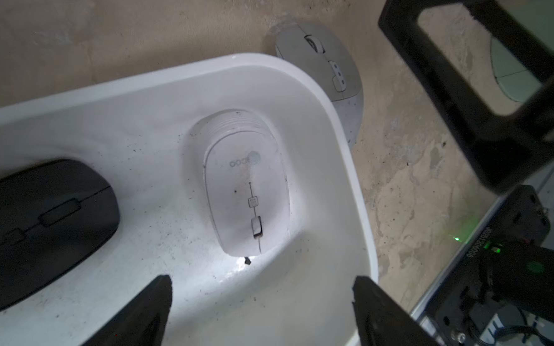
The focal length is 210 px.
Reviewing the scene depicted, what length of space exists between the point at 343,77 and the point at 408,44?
59mm

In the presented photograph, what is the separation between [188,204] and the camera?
0.146 meters

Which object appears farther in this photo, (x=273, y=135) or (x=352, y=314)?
(x=273, y=135)

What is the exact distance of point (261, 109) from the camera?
14.4 cm

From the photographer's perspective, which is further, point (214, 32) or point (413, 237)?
point (413, 237)

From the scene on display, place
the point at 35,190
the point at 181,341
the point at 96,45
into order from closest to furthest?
the point at 35,190 < the point at 96,45 < the point at 181,341

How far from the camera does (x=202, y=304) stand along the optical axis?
15.3 cm

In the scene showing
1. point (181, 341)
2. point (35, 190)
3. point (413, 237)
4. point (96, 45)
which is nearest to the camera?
point (35, 190)

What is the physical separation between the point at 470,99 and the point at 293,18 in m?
0.137

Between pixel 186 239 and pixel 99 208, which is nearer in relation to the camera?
pixel 99 208

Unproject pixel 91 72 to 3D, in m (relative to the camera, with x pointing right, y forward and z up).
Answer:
(-0.116, 0.123, 0.059)

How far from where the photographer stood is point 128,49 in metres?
0.129

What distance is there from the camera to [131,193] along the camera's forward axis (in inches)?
5.27

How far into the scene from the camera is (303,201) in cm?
17.5

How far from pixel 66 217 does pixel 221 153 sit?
0.287 ft

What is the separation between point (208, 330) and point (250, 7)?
0.227 metres

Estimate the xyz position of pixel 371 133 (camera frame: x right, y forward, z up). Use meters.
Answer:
(0.086, 0.198, 0.035)

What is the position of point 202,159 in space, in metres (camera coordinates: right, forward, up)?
(-0.047, 0.130, 0.008)

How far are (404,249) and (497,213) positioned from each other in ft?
0.450

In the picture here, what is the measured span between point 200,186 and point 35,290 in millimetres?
95

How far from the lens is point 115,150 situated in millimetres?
130

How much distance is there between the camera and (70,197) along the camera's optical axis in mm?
109

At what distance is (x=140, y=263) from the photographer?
13.7 centimetres
